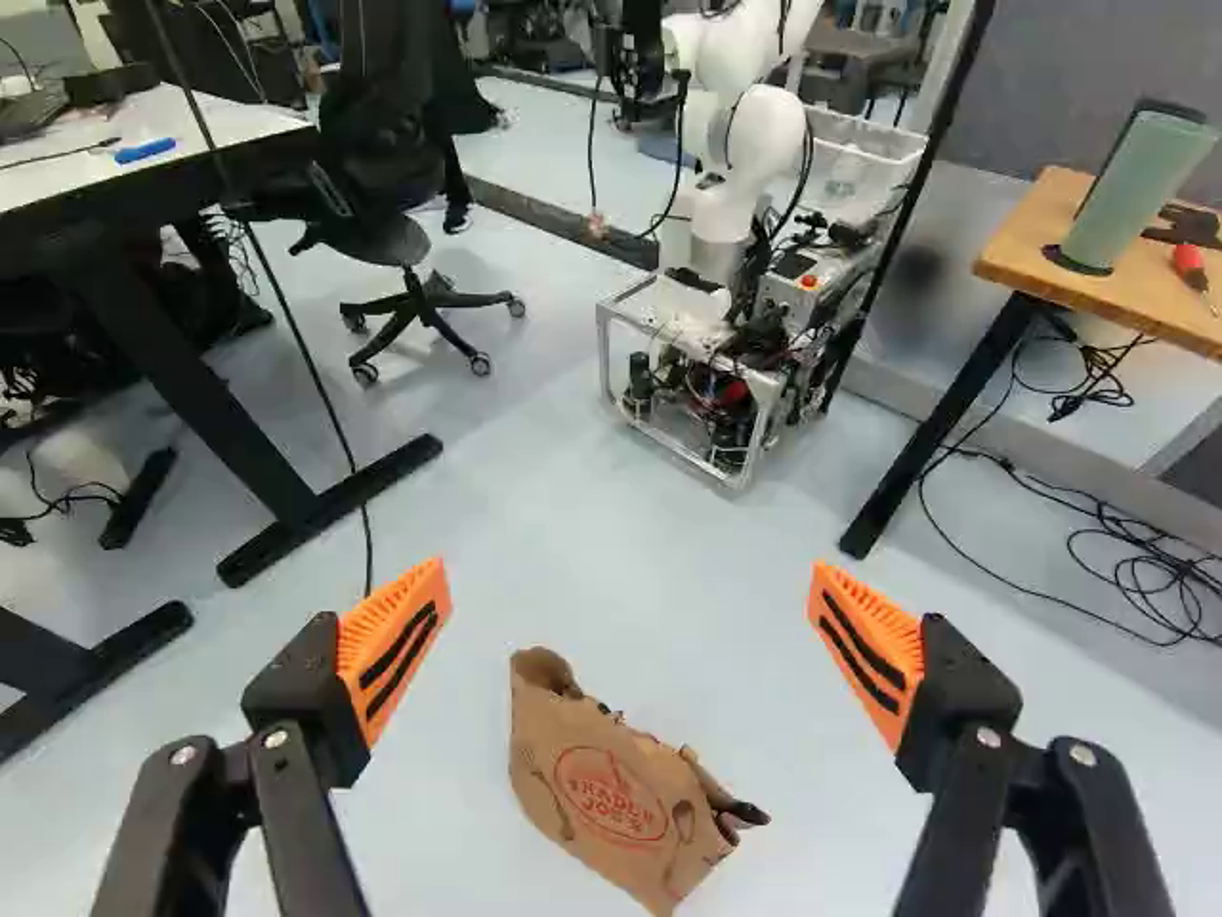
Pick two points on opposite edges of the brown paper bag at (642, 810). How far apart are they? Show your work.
True size ≈ 33.0 cm
Edges: (510, 714), (715, 864)
Size in pixels = √((715 − 510)² + (864 − 714)²) = 254 px
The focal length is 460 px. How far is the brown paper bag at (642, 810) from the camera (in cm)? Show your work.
Depth = focal length × true size / size in pixels = 460 × 33.0 / 254 = 59.8 cm
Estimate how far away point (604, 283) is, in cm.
202.3
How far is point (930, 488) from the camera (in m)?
1.259
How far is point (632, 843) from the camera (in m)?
0.671
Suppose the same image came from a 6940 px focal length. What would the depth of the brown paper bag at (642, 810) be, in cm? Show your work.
Depth = focal length × true size / size in pixels = 6940 × 33.0 / 254 = 901.7 cm
